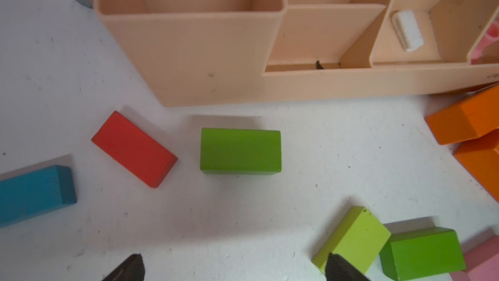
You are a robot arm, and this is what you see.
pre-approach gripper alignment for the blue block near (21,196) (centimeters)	left 15, then up 0
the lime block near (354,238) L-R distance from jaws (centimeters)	right 10
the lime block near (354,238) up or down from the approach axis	down
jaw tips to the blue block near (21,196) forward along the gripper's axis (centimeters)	5
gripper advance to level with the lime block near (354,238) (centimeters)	4
